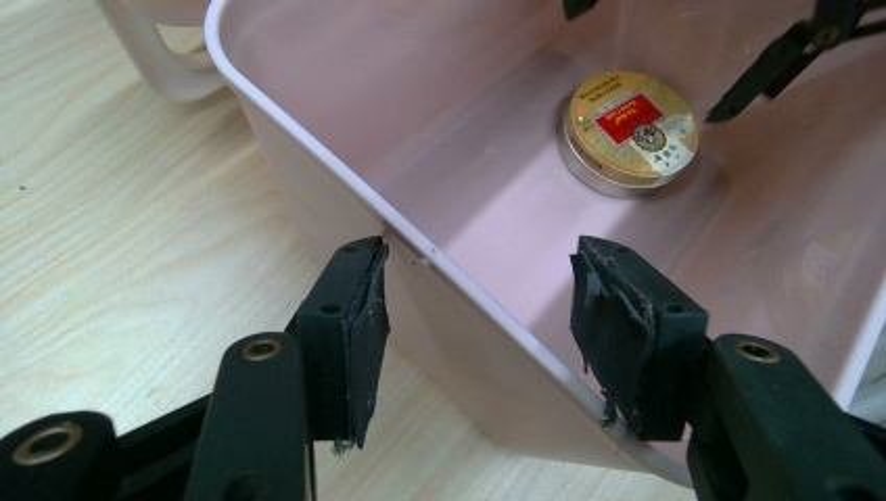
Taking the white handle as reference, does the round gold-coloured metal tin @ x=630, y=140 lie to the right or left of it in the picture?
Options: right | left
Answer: right
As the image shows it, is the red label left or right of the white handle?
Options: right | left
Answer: right
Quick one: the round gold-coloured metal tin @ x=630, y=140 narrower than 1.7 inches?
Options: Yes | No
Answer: No
